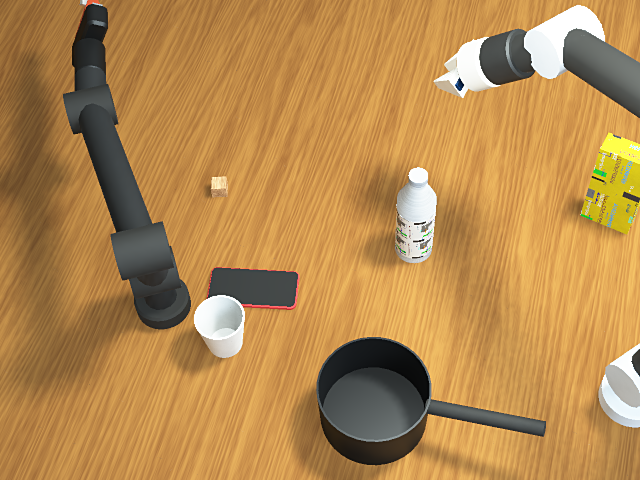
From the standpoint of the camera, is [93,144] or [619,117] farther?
[619,117]

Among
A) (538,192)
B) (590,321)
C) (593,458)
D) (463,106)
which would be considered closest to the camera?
(593,458)

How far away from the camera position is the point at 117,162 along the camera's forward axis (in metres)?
1.567

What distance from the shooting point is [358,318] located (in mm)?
1695

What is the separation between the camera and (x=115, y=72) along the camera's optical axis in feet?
6.640

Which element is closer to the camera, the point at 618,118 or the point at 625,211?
the point at 625,211

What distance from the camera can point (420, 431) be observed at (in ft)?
5.028

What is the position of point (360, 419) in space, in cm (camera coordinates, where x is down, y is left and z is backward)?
(27.6, -6.2, -159.1)

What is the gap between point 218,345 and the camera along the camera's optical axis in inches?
63.46

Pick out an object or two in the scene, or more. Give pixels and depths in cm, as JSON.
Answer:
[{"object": "pot", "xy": [389, 402], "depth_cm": 160.5}, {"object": "bottle", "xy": [415, 218], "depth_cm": 164.2}]

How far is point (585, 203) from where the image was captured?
176.0 centimetres

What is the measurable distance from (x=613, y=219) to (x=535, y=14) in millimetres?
527

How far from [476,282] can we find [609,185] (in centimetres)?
26.9

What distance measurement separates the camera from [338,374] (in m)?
1.617

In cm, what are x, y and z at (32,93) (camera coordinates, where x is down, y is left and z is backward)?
(-28.4, 55.7, -200.1)

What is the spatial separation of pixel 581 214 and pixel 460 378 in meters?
0.385

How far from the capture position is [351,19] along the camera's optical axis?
2.081 meters

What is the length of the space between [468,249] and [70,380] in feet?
2.276
